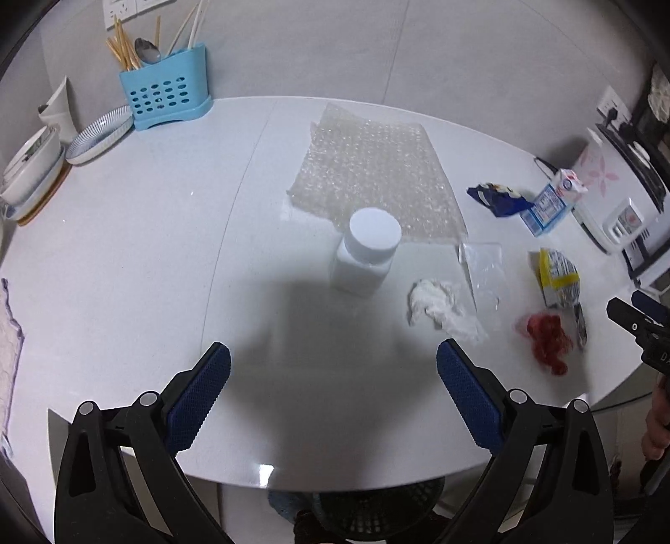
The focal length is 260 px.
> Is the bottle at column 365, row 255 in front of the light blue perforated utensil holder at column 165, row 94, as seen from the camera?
yep
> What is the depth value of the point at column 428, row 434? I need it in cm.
~16.6 cm
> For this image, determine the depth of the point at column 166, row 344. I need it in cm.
~17.5 cm
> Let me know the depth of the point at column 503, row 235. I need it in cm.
~28.4 cm
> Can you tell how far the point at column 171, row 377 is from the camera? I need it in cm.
~16.3 cm
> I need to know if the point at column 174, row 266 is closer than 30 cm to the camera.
yep
